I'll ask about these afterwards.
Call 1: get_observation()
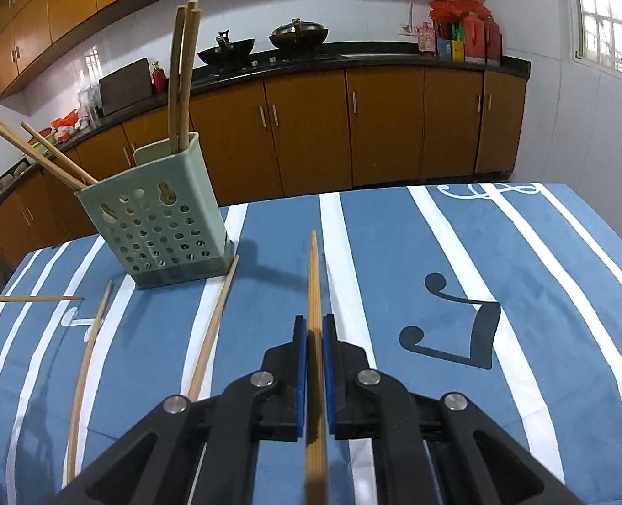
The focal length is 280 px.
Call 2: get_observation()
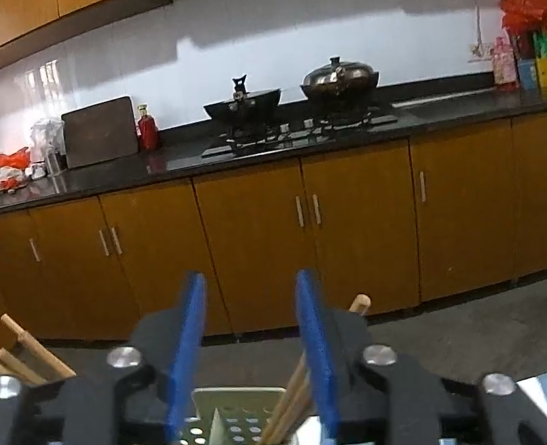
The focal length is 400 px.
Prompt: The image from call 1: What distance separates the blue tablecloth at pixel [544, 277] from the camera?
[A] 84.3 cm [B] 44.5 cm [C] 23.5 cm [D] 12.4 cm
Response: C

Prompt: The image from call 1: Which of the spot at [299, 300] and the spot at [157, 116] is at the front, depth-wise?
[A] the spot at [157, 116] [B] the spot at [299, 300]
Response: B

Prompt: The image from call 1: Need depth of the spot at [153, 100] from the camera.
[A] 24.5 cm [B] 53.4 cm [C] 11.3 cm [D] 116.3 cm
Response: D

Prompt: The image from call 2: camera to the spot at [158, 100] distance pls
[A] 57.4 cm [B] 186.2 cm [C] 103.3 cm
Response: B

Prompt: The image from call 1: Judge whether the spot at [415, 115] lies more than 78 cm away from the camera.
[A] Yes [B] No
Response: A

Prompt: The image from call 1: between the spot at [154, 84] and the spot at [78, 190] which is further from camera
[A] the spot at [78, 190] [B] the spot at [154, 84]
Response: B

